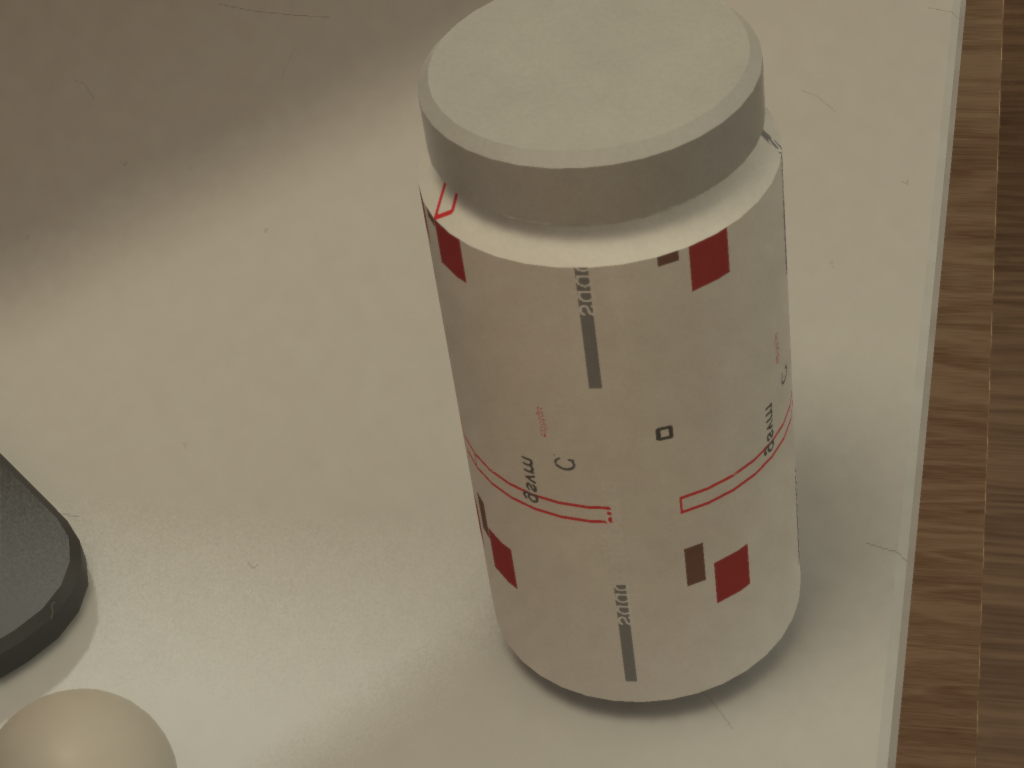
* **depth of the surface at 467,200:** 35.9 cm
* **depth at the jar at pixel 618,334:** 35.8 cm
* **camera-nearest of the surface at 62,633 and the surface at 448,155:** the surface at 448,155
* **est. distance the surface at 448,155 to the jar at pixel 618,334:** 4.1 cm
